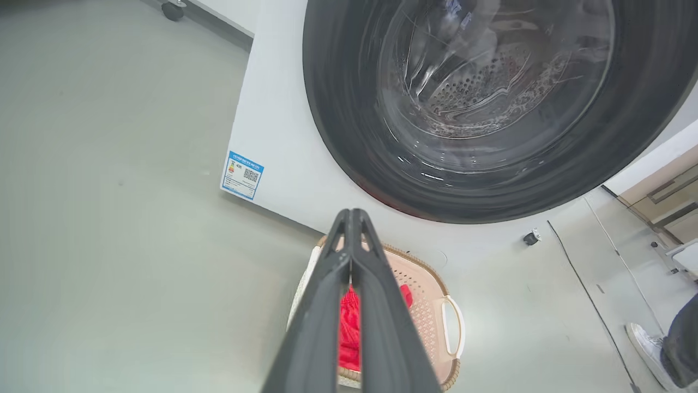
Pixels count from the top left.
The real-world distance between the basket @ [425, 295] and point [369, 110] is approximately 38.2 centimeters.
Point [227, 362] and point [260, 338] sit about 6.1 centimeters from each other.
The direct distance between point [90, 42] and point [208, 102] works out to 29.6 centimeters.
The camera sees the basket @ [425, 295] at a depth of 55.2 centimeters.
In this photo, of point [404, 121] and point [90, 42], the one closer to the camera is point [404, 121].
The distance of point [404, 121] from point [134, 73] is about 67.1 centimeters.
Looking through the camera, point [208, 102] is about 70.5 centimeters away.
